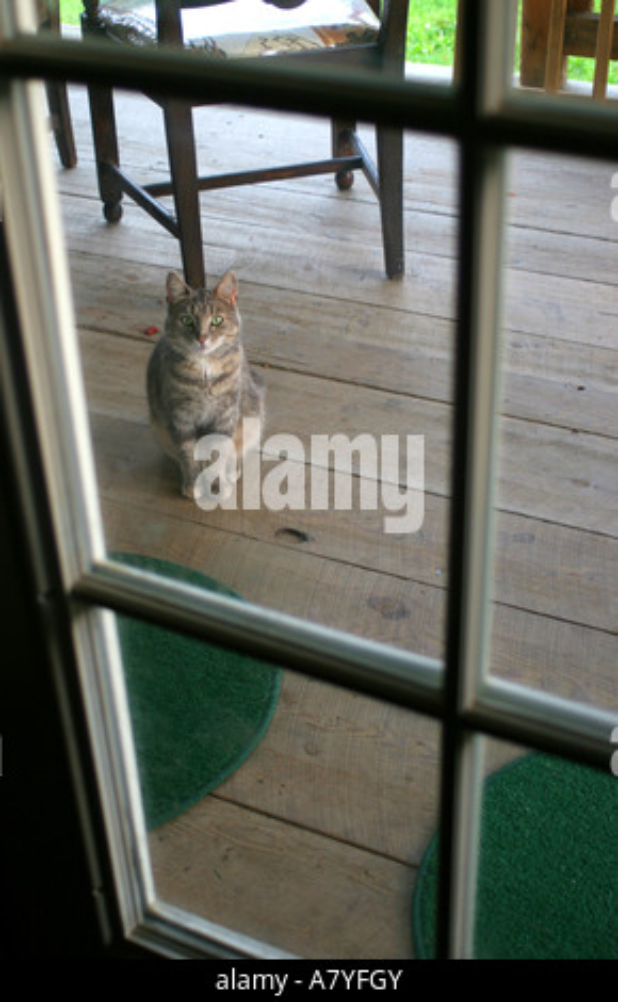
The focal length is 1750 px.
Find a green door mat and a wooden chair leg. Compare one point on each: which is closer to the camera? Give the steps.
Green door mat: pixel (190, 704), depth: about 251.6 cm
Wooden chair leg: pixel (186, 188), depth: about 329.4 cm
Depths: 251.6 < 329.4
Closer: green door mat
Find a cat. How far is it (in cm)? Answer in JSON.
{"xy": [203, 382], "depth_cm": 296.9}
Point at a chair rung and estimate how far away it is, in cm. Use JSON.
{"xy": [265, 175], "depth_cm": 349.4}
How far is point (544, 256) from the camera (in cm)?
348.1
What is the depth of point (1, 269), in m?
1.708
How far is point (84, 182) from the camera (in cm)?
388.9
